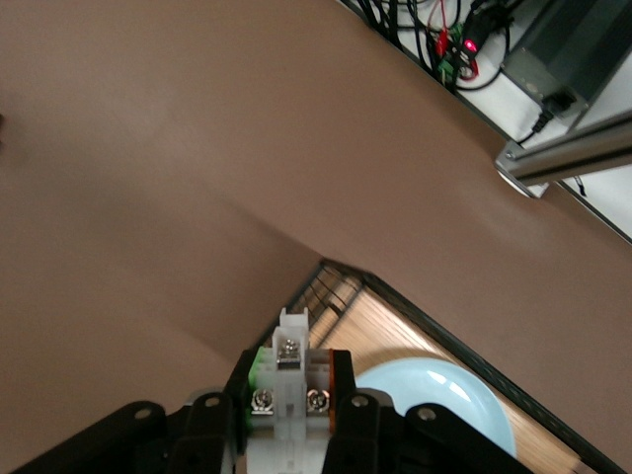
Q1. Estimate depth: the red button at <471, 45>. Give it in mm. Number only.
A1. 515

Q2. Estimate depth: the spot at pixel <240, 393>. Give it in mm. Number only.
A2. 127

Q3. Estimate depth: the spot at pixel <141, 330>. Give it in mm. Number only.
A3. 479

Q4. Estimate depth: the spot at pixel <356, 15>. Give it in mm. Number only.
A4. 507

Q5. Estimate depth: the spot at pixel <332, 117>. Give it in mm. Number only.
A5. 503

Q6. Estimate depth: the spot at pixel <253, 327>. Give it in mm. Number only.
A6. 492

